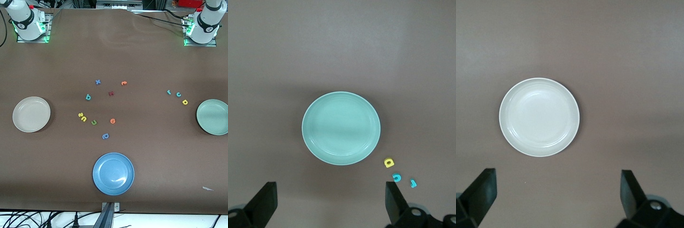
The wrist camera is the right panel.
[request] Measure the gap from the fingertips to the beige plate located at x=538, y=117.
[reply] ~0.386 m
